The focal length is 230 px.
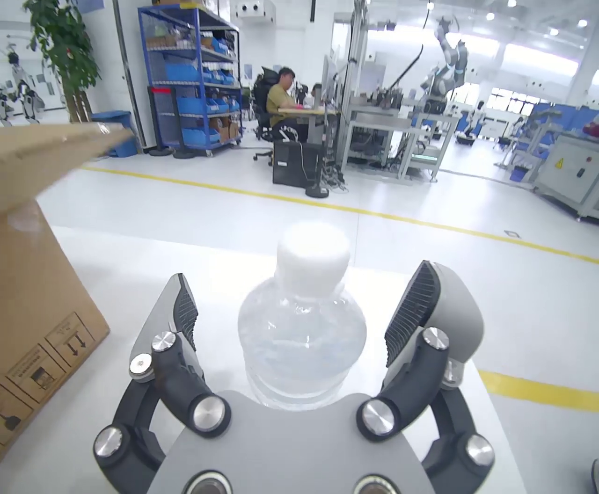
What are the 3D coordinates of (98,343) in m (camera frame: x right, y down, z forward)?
(-0.212, 0.097, 0.243)

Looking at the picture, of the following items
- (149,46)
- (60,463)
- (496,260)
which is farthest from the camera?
(149,46)

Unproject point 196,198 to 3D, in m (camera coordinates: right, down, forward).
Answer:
(-0.862, -0.478, 2.011)

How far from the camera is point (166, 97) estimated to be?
2.80 m

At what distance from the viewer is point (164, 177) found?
235.1 cm

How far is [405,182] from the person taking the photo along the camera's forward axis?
2938 millimetres

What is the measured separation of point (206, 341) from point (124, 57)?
342.4 cm

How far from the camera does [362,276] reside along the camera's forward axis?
1.196ft

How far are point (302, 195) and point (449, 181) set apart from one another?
241.1 centimetres

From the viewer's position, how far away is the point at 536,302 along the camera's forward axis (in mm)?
1260

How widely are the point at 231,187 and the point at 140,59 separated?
1.92 m

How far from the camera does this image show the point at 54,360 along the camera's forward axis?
19.6 centimetres

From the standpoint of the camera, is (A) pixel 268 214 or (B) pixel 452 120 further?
(B) pixel 452 120

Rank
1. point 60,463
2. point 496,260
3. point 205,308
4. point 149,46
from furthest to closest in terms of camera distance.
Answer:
point 149,46 > point 496,260 > point 205,308 > point 60,463

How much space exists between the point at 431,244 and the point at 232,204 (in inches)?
65.02

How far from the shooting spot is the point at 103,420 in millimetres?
189

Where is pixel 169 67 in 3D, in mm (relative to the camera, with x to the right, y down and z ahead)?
(-1462, -2211, 2503)

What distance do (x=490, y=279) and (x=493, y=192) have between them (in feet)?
7.83

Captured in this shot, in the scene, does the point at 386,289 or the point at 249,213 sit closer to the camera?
the point at 386,289

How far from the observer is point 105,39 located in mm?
2113

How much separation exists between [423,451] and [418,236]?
1882 mm

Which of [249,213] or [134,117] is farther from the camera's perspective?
[134,117]

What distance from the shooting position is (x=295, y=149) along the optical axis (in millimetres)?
2358
